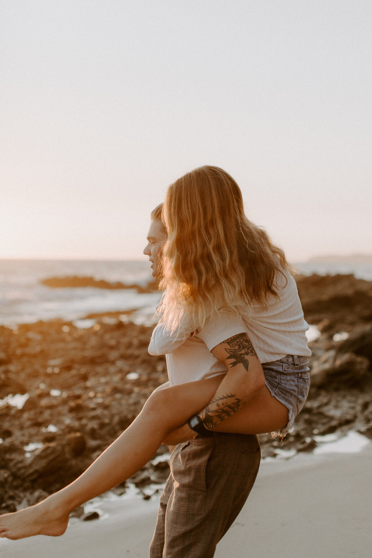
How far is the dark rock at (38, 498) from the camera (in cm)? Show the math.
Endpoints: (28, 502), (48, 493)
Physical size ≈ 15.5 cm
Size in pixels = sqrt((48 - 28)^2 + (502 - 493)^2) = 22 px
Focal length ≈ 450 px
Distance = focal length * physical size / size in pixels = 450 * 15.5 / 22 = 317.0 cm
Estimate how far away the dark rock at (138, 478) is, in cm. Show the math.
Endpoints: (129, 482), (148, 471)
Physical size ≈ 16.0 cm
Size in pixels = sqrt((148 - 129)^2 + (482 - 471)^2) = 22 px
Distance = focal length * physical size / size in pixels = 450 * 16.0 / 22 = 327.3 cm
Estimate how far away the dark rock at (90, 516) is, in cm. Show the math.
Endpoints: (82, 519), (99, 515)
Physical size ≈ 11.0 cm
Size in pixels = sqrt((99 - 82)^2 + (519 - 515)^2) = 17 px
Distance = focal length * physical size / size in pixels = 450 * 11.0 / 17 = 291.2 cm
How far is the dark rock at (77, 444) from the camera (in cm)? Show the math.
Endpoints: (76, 432), (76, 456)
Physical size ≈ 19.8 cm
Size in pixels = 456 - 432 = 24 px
Distance = focal length * physical size / size in pixels = 450 * 19.8 / 24 = 371.2 cm
